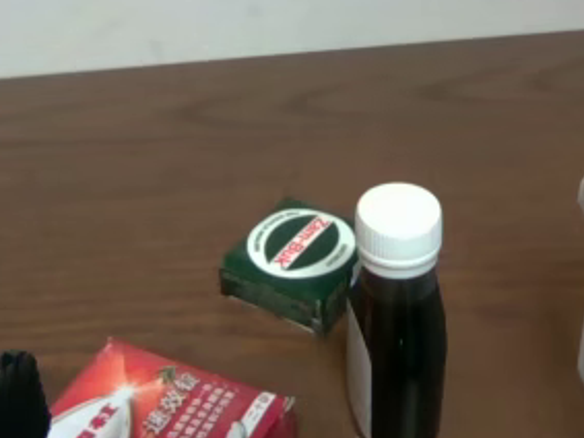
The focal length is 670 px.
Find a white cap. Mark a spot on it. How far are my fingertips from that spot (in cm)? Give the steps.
Where the fingertips would meet: at (338, 382), depth ≈ 9.5 cm
White cap: at (397, 217), depth ≈ 22.5 cm
Forward = object depth - fingertip depth = 22.5 - 9.5 = 13.0 cm
Right of the fingertips ≈ 1.8 cm
Down from the fingertips ≈ -0.9 cm
Total distance = sqrt(forward^2 + right^2 + down^2) = sqrt(13.0^2 + 1.8^2 + (-0.9)^2) = 13.2 cm
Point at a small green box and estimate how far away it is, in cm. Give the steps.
Location: (287, 267)
Opposite edges: (272, 311), (316, 208)
Span in pixels = sqrt((316 - 272)^2 + (311 - 208)^2) = 112 px
Physical span ≈ 6.1 cm
Depth = focal length * physical span / span in pixels = 670 * 6.1 / 112 = 36.5 cm
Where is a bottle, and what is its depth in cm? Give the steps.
Location: (393, 310)
Opposite edges: (347, 323), (444, 323)
Span in pixels = 444 - 347 = 97 px
Physical span ≈ 3.6 cm
Depth = focal length * physical span / span in pixels = 670 * 3.6 / 97 = 24.9 cm
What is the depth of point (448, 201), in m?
0.422
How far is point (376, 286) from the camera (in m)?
0.233
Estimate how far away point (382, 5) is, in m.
0.598
